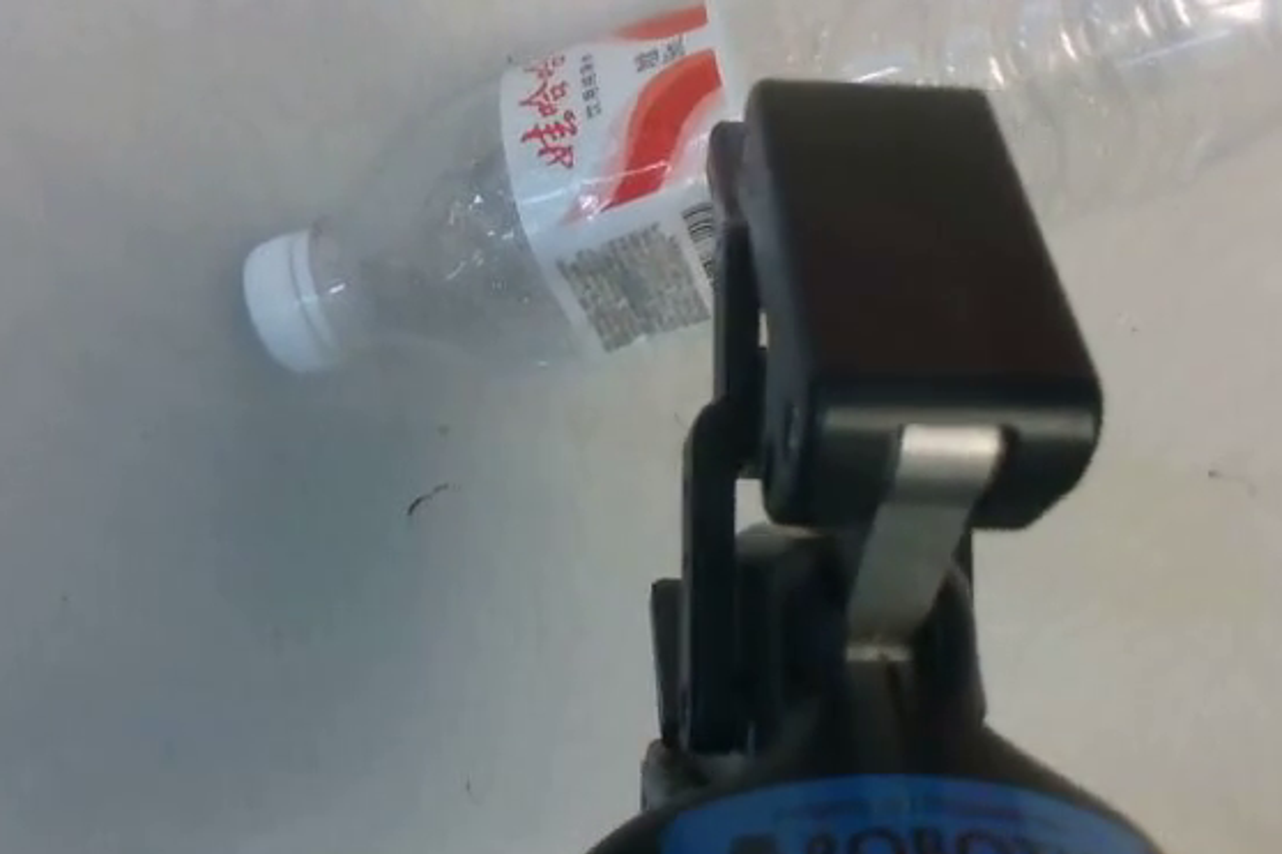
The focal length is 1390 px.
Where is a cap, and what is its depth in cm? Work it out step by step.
Location: (284, 305)
Opposite edges: (272, 240), (302, 372)
Span in pixels = √((302 - 272)² + (372 - 240)²) = 135 px
Physical span ≈ 3.0 cm
Depth = focal length · physical span / span in pixels = 1390 · 3.0 / 135 = 30.9 cm
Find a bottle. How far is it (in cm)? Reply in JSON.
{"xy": [525, 231], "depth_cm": 28.5}
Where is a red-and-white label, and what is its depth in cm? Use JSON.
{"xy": [606, 120], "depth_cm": 28.0}
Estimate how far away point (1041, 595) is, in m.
0.430
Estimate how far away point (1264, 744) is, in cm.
47.4
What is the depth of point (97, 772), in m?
0.479
